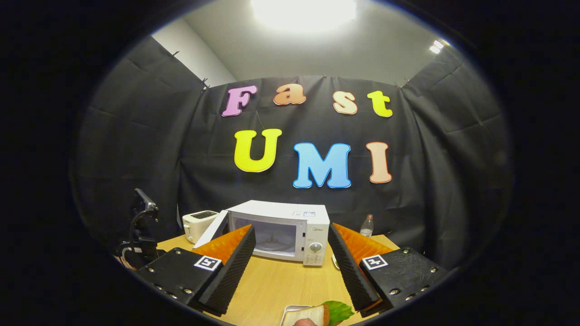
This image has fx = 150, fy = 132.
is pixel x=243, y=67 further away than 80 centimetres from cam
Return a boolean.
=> true
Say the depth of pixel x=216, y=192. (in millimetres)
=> About 864 millimetres.
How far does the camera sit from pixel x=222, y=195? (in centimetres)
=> I'd estimate 85.9 centimetres.
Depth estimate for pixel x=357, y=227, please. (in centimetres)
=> About 74.4 centimetres from the camera.
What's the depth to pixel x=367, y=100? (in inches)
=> 33.4 inches.
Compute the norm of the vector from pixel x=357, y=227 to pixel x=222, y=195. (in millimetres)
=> That's roughly 889 millimetres.
